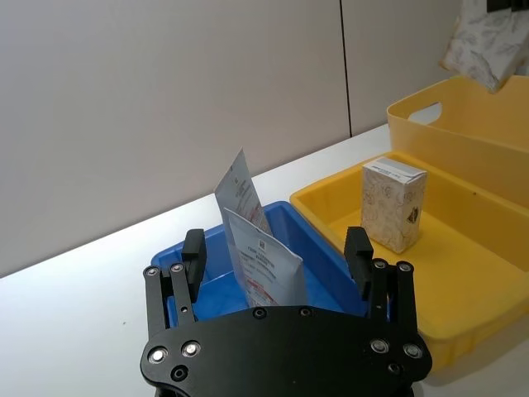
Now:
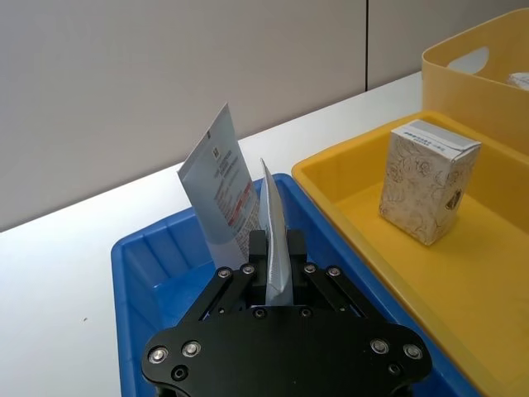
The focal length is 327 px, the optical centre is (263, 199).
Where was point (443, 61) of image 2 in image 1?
[404, 114]
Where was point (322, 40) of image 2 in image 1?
[312, 98]
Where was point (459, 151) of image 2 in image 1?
[410, 177]
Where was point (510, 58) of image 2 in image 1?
[460, 109]
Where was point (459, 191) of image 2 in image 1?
[416, 208]
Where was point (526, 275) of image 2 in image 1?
[473, 272]
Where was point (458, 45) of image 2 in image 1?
[416, 101]
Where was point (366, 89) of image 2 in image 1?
[351, 135]
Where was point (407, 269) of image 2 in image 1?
hidden
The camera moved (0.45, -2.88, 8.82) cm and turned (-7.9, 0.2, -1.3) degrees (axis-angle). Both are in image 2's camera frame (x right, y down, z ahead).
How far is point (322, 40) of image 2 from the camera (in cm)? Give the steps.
In image 1: (312, 98)
Lens distortion: small
With the camera's turn undone = (312, 98) rotated by (7.9, -0.2, 1.3) degrees = (316, 47)
Disparity in y = 47 - 40 = 7 px, too small to triangulate
Estimated depth ~ 48.0 cm
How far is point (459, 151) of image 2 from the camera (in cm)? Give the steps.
In image 1: (410, 177)
Lens distortion: small
With the camera's turn undone = (410, 177) rotated by (7.9, -0.2, 1.3) degrees = (412, 134)
Disparity in x = 412 - 459 = -47 px
Pixels from centre = 412 - 263 = 149 px
Depth = (focal length * move right - pixels from centre * move ahead) / disparity = (327 * 0.45 - 149 * 8.82) / (-47) = (147.15 - 1314.18) / (-47) = -1167.03 / (-47) = 24.8 cm
